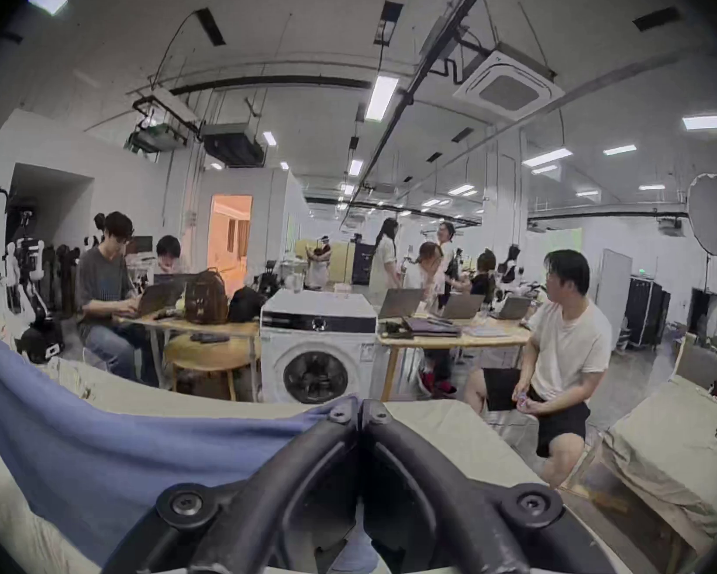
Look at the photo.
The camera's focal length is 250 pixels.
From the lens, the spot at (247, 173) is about 536.0 centimetres away.
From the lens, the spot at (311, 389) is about 127.3 centimetres away.
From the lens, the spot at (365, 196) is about 799.8 centimetres away.
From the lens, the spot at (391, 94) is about 275.5 centimetres away.
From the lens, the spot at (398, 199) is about 827.5 centimetres away.
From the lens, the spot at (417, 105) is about 516.0 centimetres away.
